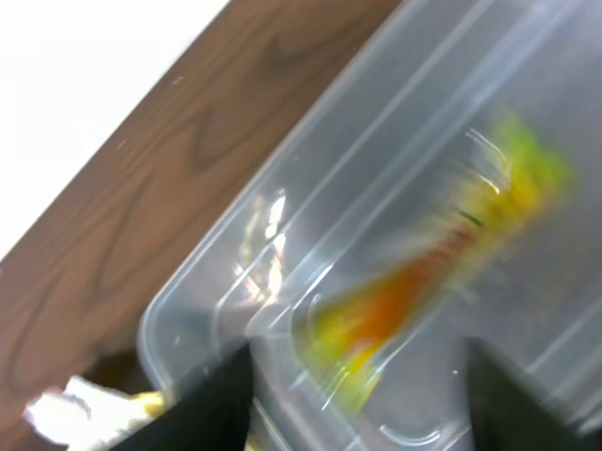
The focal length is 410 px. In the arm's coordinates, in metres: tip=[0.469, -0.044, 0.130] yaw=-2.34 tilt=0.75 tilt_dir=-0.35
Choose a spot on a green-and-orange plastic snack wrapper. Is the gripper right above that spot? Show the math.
Green-and-orange plastic snack wrapper: at (513, 183)
Where the gripper would land: (444, 347)
Gap right in the image ≈ 0.041 m
Gap up in the image ≈ 0.084 m
Image right, in the arm's axes = (cos(yaw), sin(yaw)) = (cos(-2.34), sin(-2.34)) = (-0.696, -0.718)
Image up, in the arm's axes = (-sin(yaw), cos(yaw)) = (0.718, -0.696)
Move = gap right · image right + gap up · image up = 0.041 · (-0.696, -0.718) + 0.084 · (0.718, -0.696) = (0.032, -0.088) m
New position = tip + move = (0.469, -0.044) + (0.032, -0.088) = (0.501, -0.132) m
Length of the move = √(0.032² + (-0.088)²) = 0.094 m
Lined up (within 0.02 m)? 0.094 ≥ 0.02, so no
